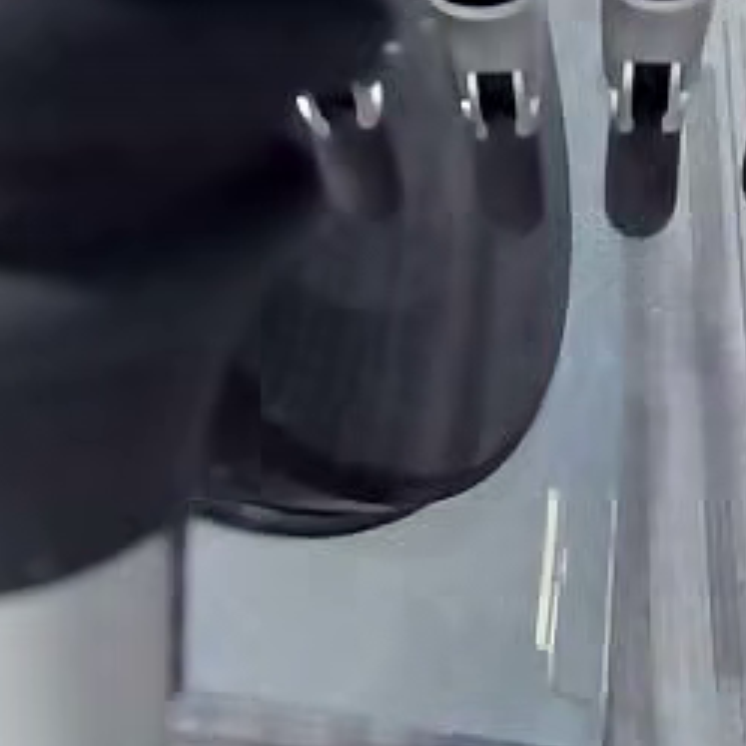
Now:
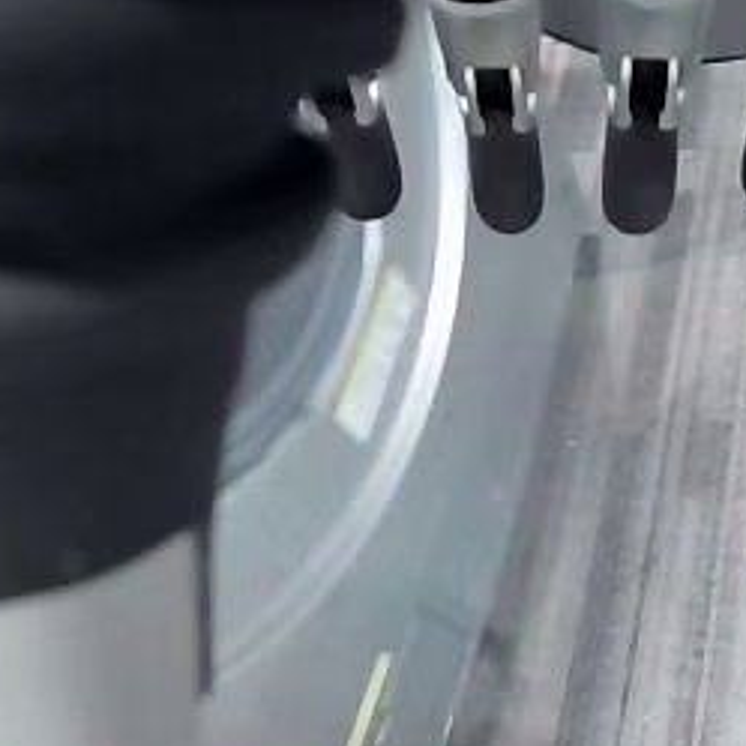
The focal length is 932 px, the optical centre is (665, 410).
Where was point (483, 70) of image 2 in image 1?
on the gripper
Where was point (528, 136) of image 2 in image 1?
on the gripper
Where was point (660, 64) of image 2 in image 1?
on the gripper
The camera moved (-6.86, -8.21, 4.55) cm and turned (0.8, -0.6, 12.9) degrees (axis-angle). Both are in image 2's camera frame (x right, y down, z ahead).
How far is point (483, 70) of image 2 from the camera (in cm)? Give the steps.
Same point in image 1: it moves with the camera, so can't triangulate
Depth by eye ≈ 14.0 cm
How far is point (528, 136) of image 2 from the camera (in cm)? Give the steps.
Same point in image 1: it moves with the camera, so can't triangulate
Depth by eye ≈ 15.7 cm
